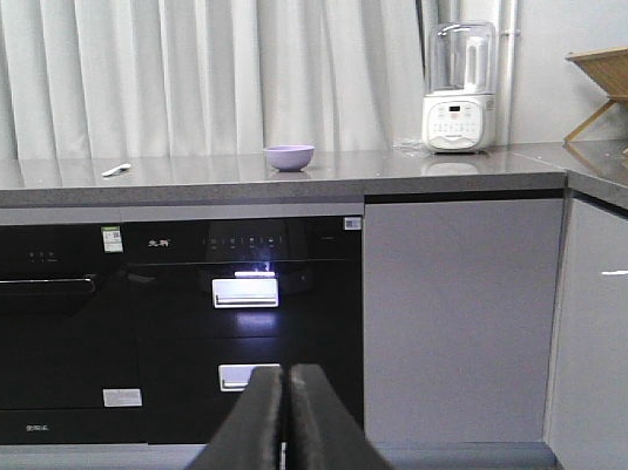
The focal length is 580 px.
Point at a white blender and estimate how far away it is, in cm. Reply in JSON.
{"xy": [459, 100], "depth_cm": 162.3}
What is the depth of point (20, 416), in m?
1.561
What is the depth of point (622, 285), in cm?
110.6
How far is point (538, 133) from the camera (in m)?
1.817
